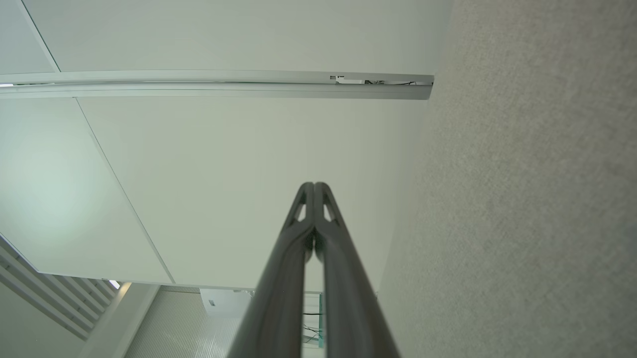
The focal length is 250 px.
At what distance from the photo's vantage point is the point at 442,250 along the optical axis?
0.282m

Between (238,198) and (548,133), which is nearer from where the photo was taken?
(548,133)

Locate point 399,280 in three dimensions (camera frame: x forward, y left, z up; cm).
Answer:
(44.6, -15.2, -19.3)

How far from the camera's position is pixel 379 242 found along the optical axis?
0.984 meters

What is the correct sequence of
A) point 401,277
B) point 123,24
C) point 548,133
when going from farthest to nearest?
point 123,24 → point 401,277 → point 548,133

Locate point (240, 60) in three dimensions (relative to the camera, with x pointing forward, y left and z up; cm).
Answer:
(62.5, 20.1, 30.0)

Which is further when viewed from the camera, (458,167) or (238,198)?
(238,198)

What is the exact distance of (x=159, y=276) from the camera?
1.177m

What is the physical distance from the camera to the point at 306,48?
23.59 inches

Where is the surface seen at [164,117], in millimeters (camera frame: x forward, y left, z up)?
(720, 459, 177)

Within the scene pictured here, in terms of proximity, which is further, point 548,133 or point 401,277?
point 401,277

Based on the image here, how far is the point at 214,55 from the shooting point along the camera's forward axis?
621 millimetres

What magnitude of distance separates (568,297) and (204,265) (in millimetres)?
1239

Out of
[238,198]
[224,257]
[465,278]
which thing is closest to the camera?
[465,278]

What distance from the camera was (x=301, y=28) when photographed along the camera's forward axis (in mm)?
573

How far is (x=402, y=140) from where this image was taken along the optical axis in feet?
2.355

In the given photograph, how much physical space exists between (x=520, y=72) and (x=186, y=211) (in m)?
1.023

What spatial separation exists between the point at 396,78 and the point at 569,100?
1.766 ft

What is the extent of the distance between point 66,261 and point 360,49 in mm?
1565

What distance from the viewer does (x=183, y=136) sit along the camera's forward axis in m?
0.752

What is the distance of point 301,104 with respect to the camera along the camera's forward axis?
67.8cm

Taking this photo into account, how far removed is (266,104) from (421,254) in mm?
549

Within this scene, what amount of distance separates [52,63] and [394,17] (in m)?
0.903
